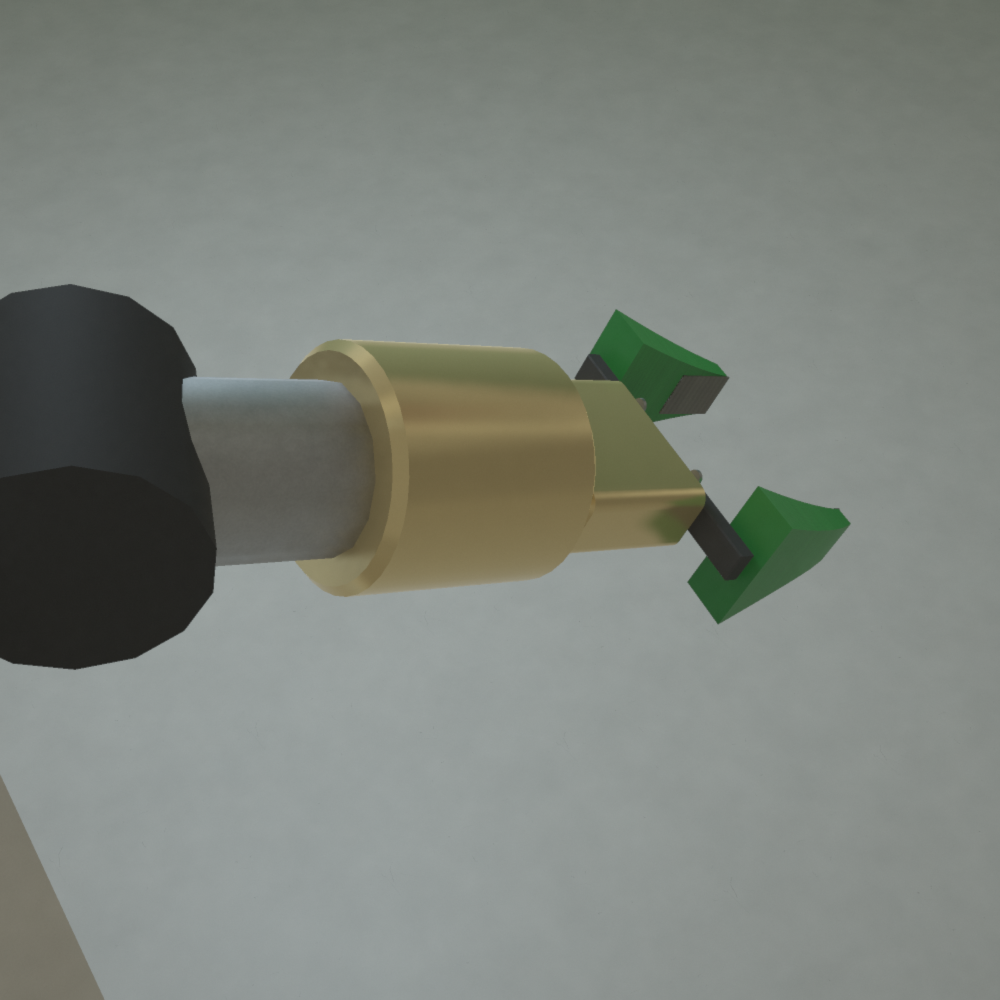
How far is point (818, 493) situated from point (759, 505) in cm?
122.4

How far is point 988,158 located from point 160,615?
83.41 inches

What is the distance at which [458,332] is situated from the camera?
1847mm

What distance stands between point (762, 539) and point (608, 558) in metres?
1.118

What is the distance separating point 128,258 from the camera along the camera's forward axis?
1997mm

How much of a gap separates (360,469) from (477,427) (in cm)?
3.3

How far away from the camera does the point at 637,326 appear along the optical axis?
1.520ft

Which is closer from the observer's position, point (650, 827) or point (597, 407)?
point (597, 407)

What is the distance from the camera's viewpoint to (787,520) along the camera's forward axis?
40.7 centimetres

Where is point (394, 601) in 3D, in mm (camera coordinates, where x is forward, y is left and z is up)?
(1487, 116, -112)

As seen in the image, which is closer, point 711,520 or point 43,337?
point 43,337

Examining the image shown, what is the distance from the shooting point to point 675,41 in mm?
2491

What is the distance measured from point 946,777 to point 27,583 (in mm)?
1171

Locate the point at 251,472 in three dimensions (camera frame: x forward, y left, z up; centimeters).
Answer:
(32.4, 6.0, 0.7)

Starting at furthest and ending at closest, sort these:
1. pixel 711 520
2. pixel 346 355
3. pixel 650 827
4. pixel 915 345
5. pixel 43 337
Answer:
pixel 915 345 > pixel 650 827 > pixel 711 520 > pixel 346 355 > pixel 43 337

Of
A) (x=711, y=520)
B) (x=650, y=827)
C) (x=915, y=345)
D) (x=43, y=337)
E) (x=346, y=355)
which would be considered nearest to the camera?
(x=43, y=337)

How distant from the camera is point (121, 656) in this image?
31.8 cm

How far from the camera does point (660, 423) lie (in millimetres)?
1700

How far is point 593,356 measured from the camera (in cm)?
46.4

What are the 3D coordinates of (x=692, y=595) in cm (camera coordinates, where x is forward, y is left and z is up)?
(148.6, -21.2, -10.5)

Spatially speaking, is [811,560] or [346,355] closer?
[346,355]

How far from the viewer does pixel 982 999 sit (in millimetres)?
1143

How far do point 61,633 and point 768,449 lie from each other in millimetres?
1421
